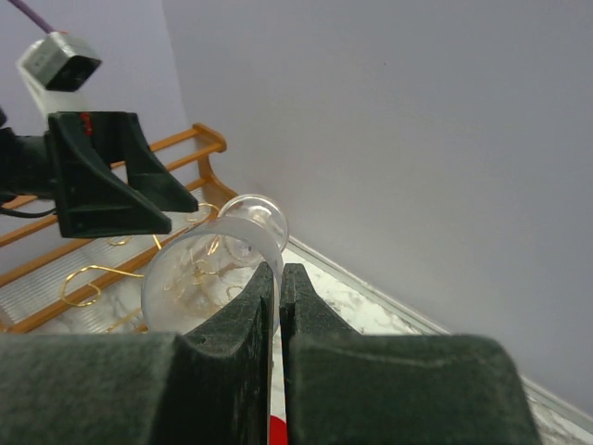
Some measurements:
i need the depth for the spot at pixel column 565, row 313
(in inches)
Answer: About 24.0 inches.
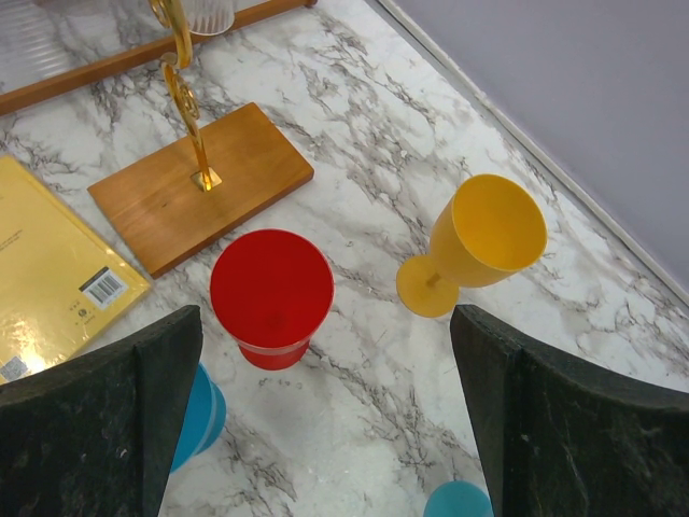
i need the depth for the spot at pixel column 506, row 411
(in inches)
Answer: About 4.0 inches.
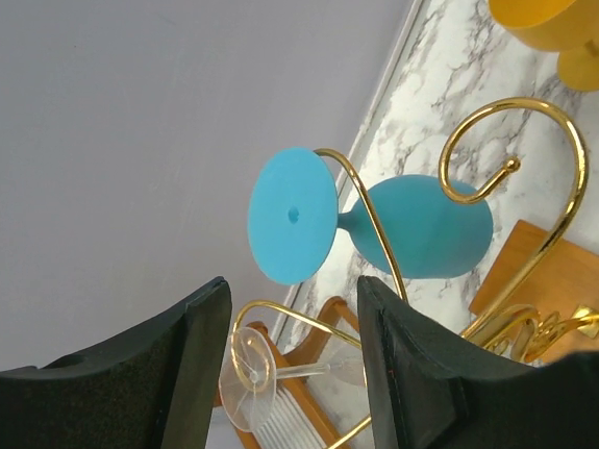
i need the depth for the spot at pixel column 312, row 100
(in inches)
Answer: About 23.6 inches.
